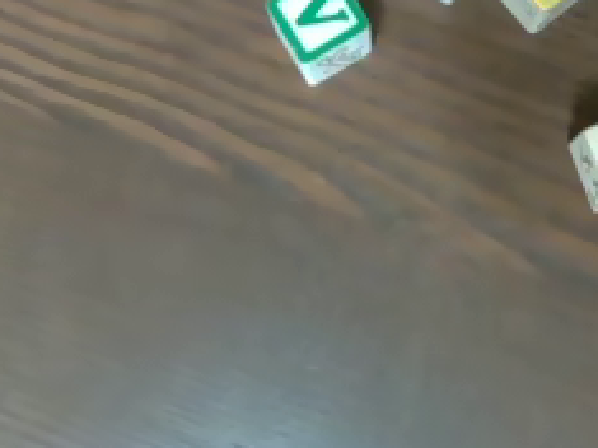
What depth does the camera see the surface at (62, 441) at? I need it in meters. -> ~0.342 meters.
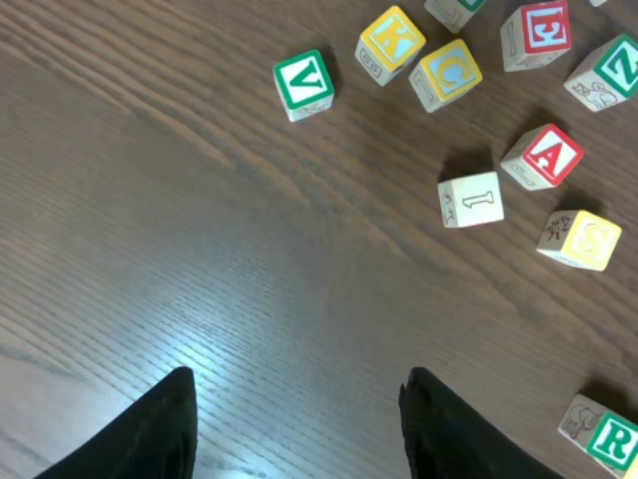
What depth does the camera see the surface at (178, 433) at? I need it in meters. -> ~0.079 meters.
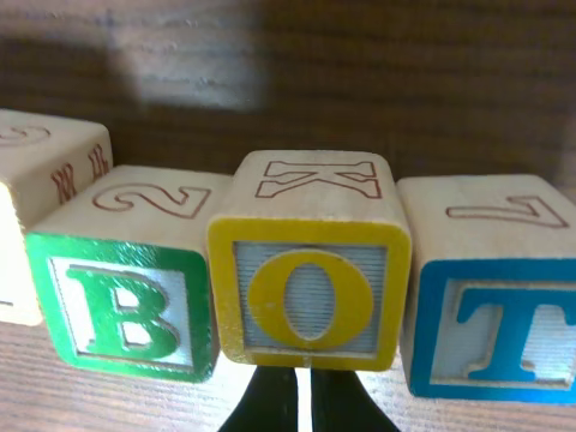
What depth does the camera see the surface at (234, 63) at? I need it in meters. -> ~0.075 meters.
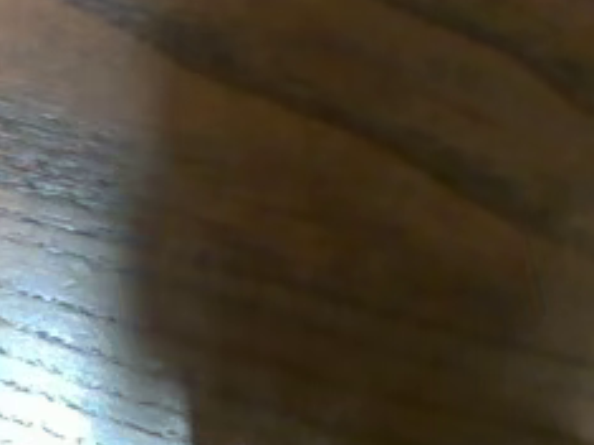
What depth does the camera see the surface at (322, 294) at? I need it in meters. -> ~0.102 meters.
